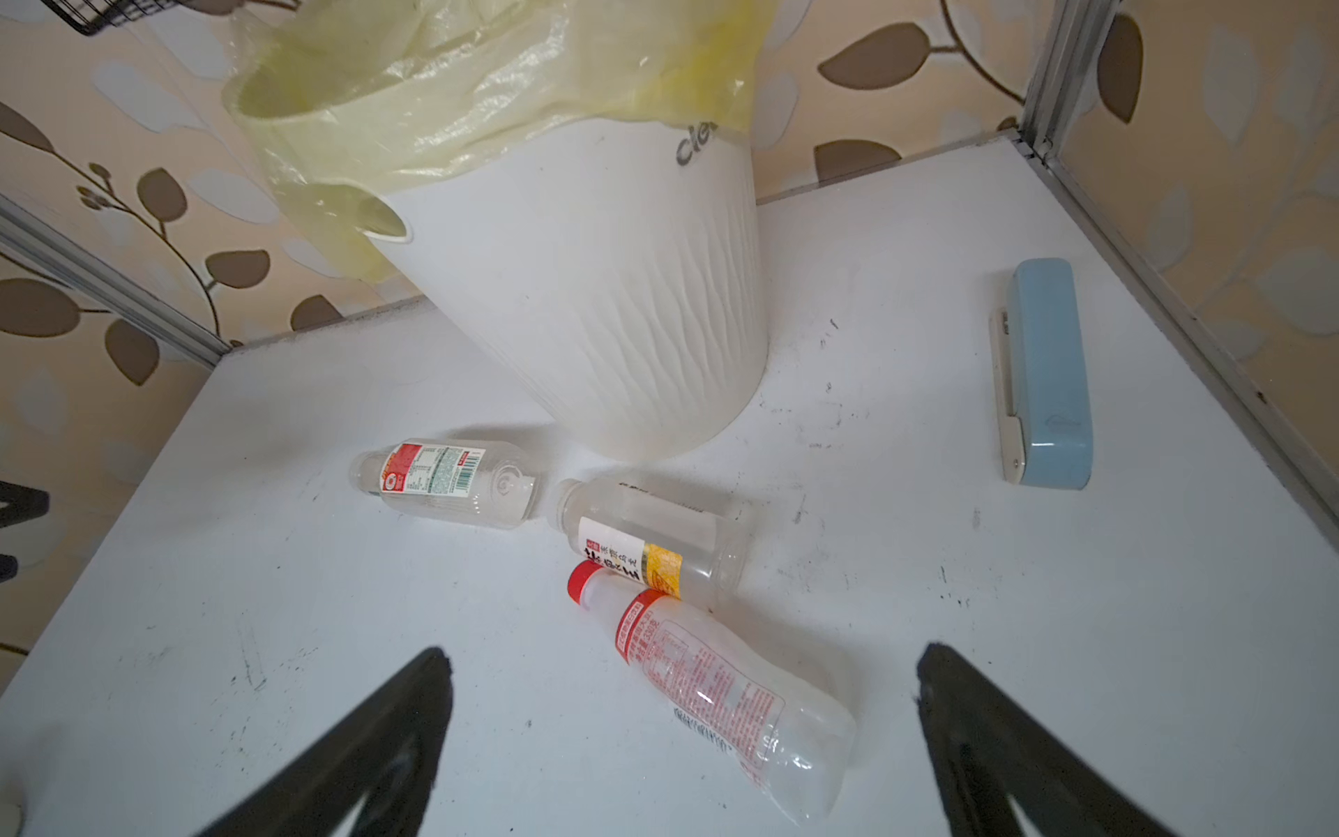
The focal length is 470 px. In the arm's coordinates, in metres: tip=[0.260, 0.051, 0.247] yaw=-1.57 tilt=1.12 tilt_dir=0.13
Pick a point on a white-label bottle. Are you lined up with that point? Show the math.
White-label bottle: pixel (746, 704)
Going straight down, the gripper lands at: (773, 731)
Error right in the picture ≈ -0.012 m
Error up in the picture ≈ 0.011 m
Picture right, in the arm's axes = (cos(yaw), sin(yaw)) = (cos(-1.57), sin(-1.57)) = (0.001, -1.000)
Picture up, in the arm's axes = (-sin(yaw), cos(yaw)) = (1.000, 0.001)
Move = error right × picture right + error up × picture up = -0.012 × (0.001, -1.000) + 0.011 × (1.000, 0.001) = (0.011, 0.012) m
Goal = tip + move = (0.260, 0.051) + (0.011, 0.012) = (0.271, 0.063) m
Distance to move = √(0.011² + 0.012²) = 0.016 m
Lined up (within 0.02 m)? 0.016 < 0.02, so yes
